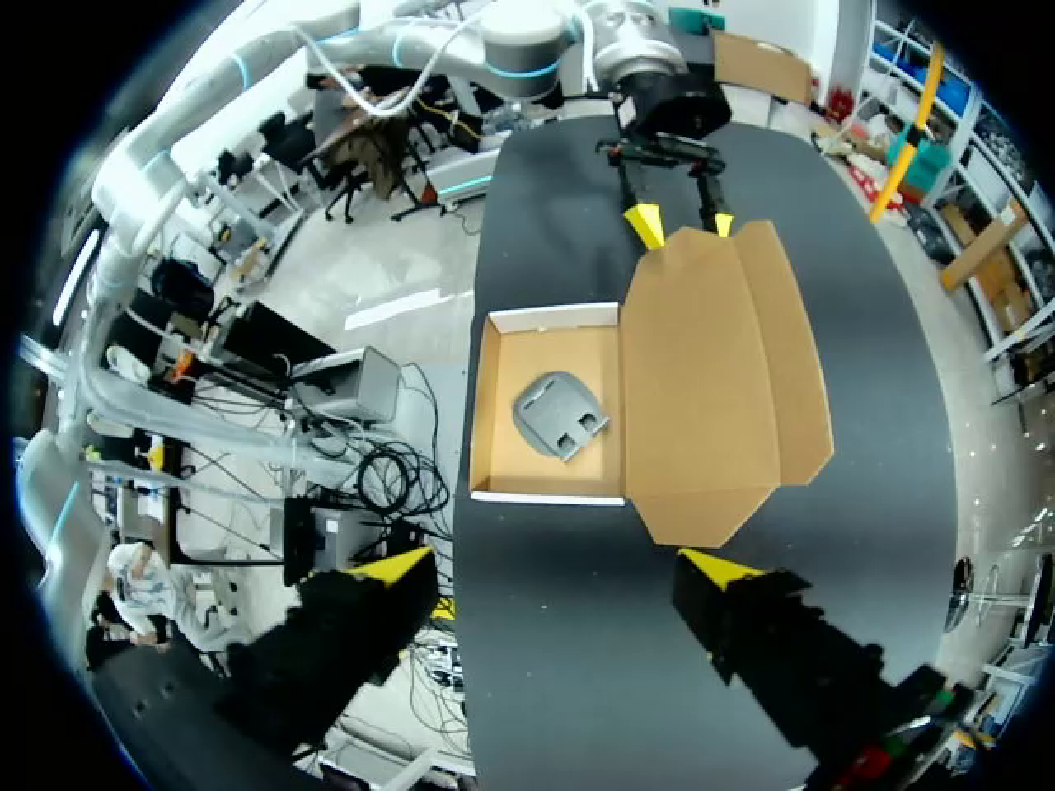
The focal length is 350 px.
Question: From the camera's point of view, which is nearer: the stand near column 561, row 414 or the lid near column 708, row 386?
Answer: The nearer one is the lid.

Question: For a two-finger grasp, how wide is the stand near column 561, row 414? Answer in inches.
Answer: Close to 3.3in.

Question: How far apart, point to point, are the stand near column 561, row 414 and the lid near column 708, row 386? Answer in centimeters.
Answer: 15.1cm or so.

